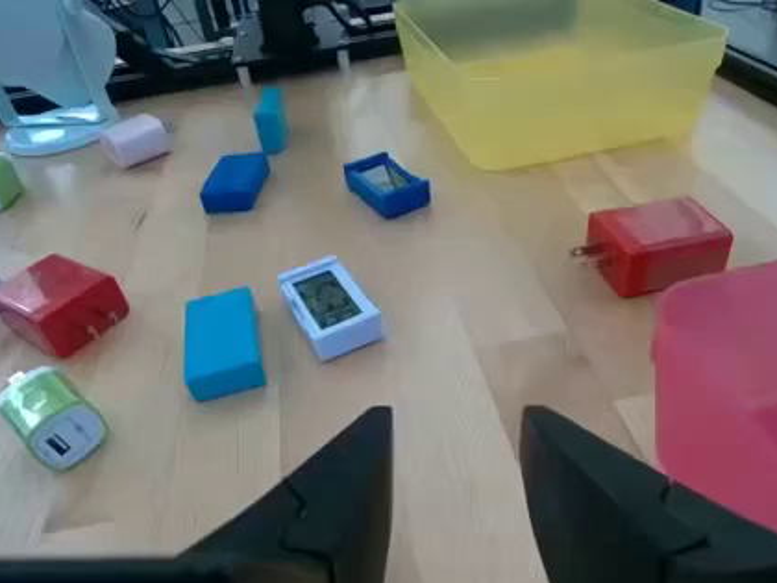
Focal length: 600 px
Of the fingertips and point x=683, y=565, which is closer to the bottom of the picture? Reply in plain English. Point x=683, y=565 is nearer the bottom of the picture than the fingertips.
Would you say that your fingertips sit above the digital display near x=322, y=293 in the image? No.
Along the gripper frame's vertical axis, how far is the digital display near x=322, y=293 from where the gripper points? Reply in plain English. The up/down move of the end effector in its own frame that lines it up with the digital display near x=322, y=293 is 34 millimetres down.
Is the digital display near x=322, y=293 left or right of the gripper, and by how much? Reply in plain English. The off-center distance of the digital display near x=322, y=293 from the gripper centerline is 55 millimetres to the left.
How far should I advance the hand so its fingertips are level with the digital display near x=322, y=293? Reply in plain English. Projected onto the approach axis, the distance from the fingertips to the digital display near x=322, y=293 comes to 201 millimetres.
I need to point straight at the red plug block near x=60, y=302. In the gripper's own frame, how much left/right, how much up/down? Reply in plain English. The in-plane displacement from the gripper axis to the red plug block near x=60, y=302 amounts to 189 millimetres to the left and 38 millimetres down.
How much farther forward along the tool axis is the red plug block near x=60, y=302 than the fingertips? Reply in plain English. Ignoring sideways offset, the red plug block near x=60, y=302 is ahead of the fingertips along the gripper's axis by 196 millimetres.
